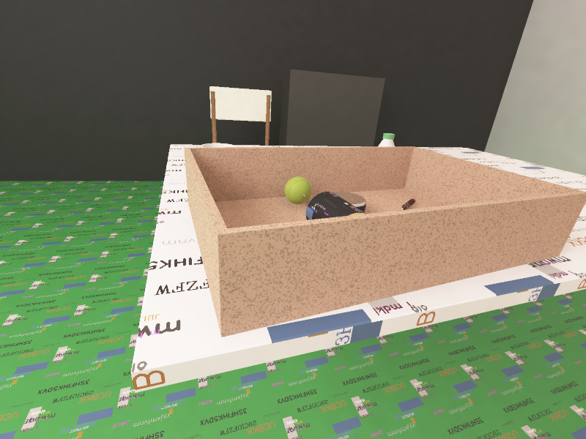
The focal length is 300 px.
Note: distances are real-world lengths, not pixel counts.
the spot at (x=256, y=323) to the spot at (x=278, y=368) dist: 793 mm.
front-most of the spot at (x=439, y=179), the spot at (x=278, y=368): The spot at (x=439, y=179).
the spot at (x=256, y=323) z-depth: 321 mm.
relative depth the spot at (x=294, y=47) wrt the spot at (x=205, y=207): 2235 mm.
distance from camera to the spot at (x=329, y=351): 1090 mm.
